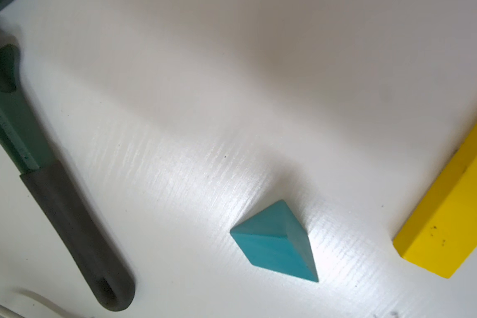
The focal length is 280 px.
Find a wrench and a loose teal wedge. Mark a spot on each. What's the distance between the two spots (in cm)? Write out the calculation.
Wrench: at (7, 102), depth ≈ 15.2 cm
Loose teal wedge: at (274, 242), depth ≈ 14.1 cm
Offset across the image ≈ 16.0 cm
Depth offset = 15.2 - 14.1 = 1.1 cm
Distance = √(offset across the image² + depth offset²) = √(16.0² + 1.1²) = 16.0 cm
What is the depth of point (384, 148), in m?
0.147
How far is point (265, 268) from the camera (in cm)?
16.4
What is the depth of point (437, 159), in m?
0.145
